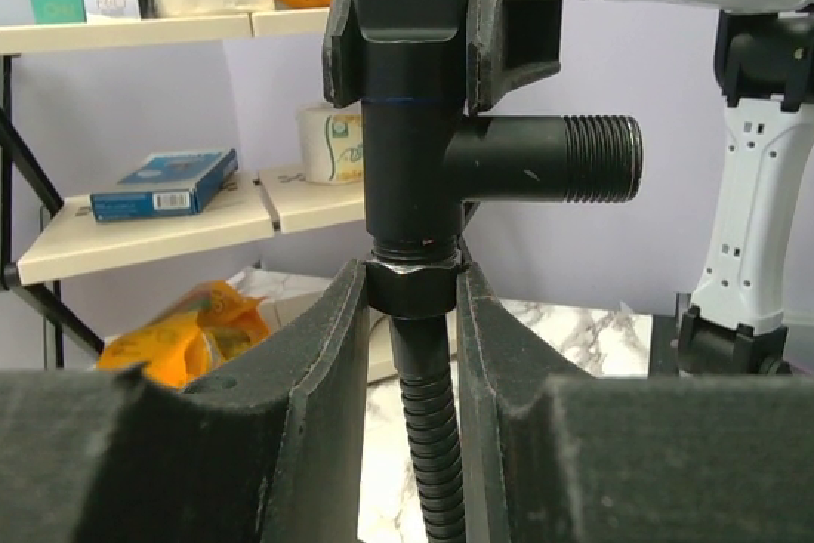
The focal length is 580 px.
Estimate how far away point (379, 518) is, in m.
0.512
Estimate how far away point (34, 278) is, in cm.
52.7
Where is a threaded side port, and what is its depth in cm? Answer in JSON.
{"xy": [606, 145], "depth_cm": 12.4}
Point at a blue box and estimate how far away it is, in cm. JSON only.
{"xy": [175, 182], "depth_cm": 65.6}
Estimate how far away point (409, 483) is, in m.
0.551
